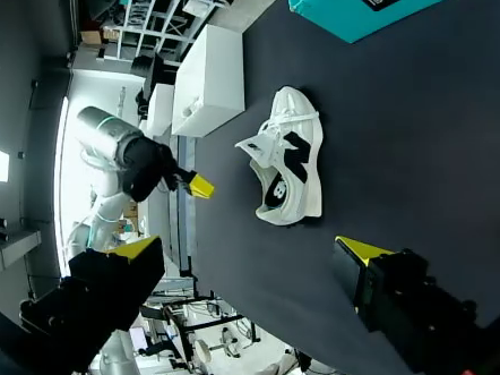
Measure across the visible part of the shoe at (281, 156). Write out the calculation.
True size: about 14.1 cm
Edges: (250, 165), (319, 147)
Apparent size = sqrt((319 - 250)^2 + (165 - 147)^2) = 71 px
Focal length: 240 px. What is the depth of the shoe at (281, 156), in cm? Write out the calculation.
Distance from the camera = focal length * true size / apparent size = 240 * 14.1 / 71 = 47.7 cm
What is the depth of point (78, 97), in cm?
398.6
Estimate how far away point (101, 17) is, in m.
2.825
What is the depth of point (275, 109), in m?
0.499
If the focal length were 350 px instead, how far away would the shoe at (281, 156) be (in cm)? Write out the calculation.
Distance from the camera = focal length * true size / apparent size = 350 * 14.1 / 71 = 69.5 cm
